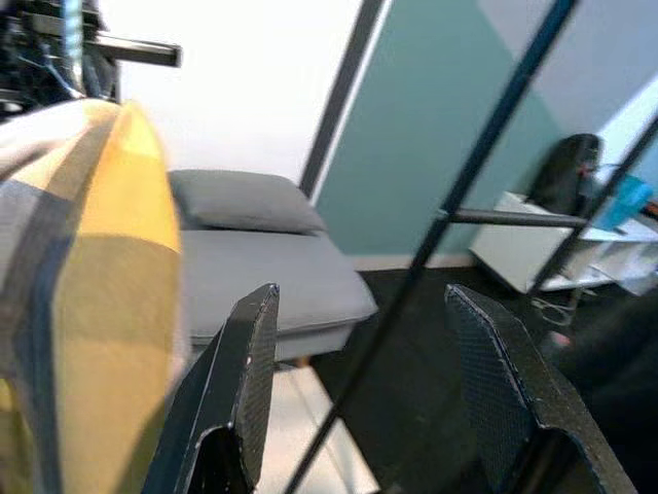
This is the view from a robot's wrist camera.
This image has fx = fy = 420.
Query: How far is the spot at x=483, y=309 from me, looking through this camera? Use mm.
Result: 94 millimeters
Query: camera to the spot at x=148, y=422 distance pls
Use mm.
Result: 91 millimeters
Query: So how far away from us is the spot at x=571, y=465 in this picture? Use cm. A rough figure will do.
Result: 7 centimeters
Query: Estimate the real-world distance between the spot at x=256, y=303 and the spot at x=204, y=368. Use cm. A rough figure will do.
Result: 2 centimeters
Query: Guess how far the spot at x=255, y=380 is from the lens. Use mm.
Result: 79 millimeters
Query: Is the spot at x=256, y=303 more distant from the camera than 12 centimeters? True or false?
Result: false
